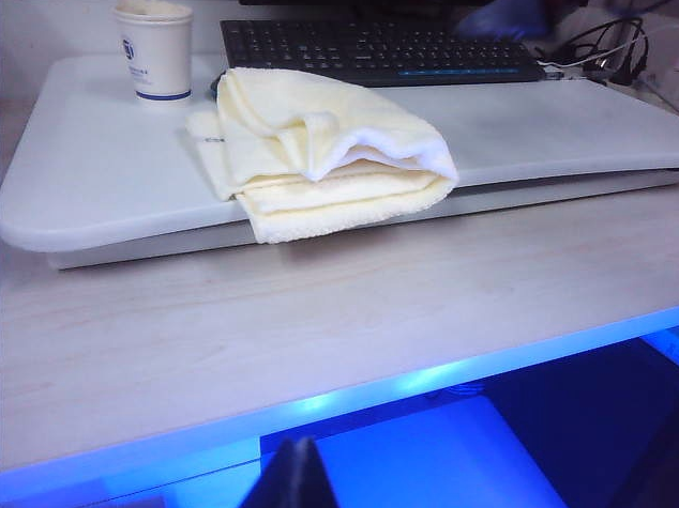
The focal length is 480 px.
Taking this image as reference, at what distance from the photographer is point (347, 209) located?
36.0cm

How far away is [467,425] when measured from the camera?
35.64 inches

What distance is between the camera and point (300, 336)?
12.74 inches

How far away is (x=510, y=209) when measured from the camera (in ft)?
1.61

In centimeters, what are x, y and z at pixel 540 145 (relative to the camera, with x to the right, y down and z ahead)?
(20.2, -10.9, 48.7)

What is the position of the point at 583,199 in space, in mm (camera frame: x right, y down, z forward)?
(262, -59, 520)

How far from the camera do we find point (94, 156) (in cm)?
40.1

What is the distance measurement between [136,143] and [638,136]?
519 millimetres

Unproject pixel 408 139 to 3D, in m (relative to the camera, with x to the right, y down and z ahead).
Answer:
(0.052, -0.086, 0.365)

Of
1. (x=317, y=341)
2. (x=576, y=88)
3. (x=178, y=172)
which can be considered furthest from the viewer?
(x=576, y=88)

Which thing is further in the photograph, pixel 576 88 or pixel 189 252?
pixel 576 88

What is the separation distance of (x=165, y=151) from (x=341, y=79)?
26.8cm

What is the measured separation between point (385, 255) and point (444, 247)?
0.186 feet

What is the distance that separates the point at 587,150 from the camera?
48.7cm

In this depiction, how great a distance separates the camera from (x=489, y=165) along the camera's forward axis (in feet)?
1.44

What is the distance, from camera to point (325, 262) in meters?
0.39

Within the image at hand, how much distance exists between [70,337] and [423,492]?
65.5cm

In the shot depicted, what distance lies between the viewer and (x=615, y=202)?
518mm

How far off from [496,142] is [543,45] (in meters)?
0.51

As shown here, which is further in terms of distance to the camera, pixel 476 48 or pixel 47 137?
pixel 476 48

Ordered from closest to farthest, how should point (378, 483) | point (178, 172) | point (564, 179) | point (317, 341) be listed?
point (317, 341)
point (178, 172)
point (564, 179)
point (378, 483)

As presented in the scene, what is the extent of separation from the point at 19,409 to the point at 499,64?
0.67m
